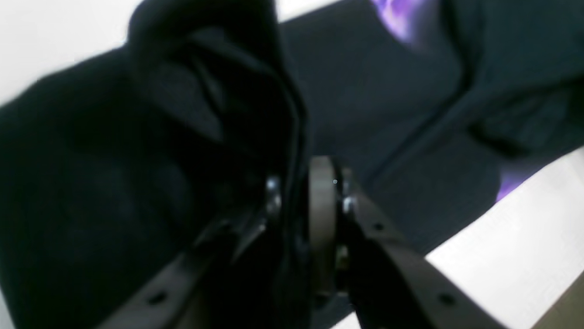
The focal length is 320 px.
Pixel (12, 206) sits 5.3 inches from the camera.
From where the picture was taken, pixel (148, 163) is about 5.9 inches away.
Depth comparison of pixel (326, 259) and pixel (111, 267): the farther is pixel (111, 267).
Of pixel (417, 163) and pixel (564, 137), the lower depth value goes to pixel (417, 163).
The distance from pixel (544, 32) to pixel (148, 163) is 11.0 inches.
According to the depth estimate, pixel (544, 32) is 8.9 inches from the camera.
